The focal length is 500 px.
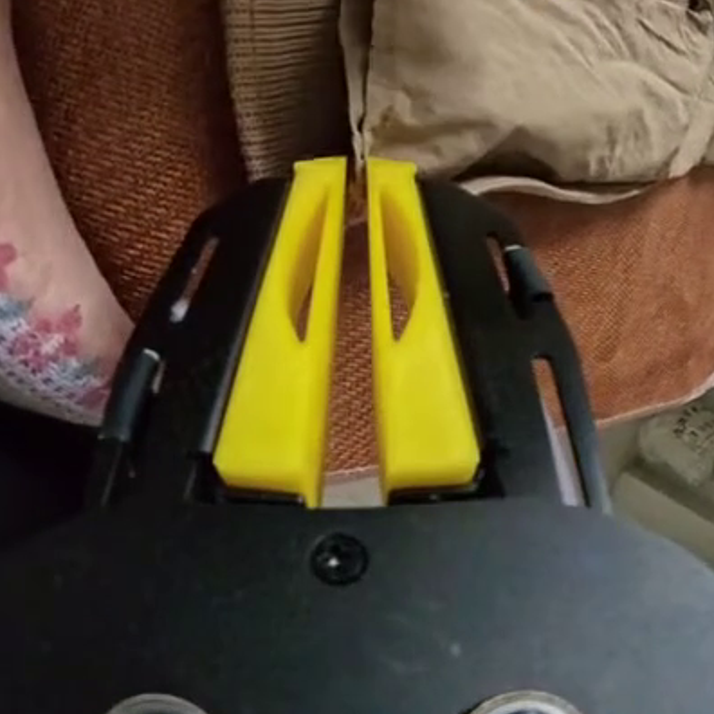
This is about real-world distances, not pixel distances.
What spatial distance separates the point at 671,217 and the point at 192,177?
41.5 cm

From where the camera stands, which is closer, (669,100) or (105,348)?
(105,348)

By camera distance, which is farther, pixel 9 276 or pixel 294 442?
pixel 9 276

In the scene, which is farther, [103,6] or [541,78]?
[541,78]

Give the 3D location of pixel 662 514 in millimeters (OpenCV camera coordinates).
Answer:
(1096, 668, 1713)

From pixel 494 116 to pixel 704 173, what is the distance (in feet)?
1.146

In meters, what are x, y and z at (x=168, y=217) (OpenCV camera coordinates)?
(-0.071, -0.048, 0.176)

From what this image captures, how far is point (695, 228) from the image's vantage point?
43.0cm

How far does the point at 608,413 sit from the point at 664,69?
32.8cm

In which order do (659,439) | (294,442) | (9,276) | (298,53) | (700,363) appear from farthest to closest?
(659,439) → (700,363) → (298,53) → (9,276) → (294,442)

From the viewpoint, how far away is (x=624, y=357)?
436mm

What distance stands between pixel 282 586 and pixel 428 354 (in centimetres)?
4.0

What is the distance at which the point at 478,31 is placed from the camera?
7.19 inches

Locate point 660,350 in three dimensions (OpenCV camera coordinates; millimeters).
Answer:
(314, 13, 482)

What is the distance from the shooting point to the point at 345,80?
0.179 metres

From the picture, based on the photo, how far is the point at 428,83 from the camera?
184 millimetres

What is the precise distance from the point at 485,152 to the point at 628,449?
1.850m

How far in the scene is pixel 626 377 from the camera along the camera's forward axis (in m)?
0.461

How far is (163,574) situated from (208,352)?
35 mm

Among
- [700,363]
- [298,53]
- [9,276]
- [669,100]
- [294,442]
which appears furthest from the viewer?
[700,363]

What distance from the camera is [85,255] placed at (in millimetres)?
141

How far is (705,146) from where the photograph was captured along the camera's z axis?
0.333 metres

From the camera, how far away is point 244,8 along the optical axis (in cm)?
14.6
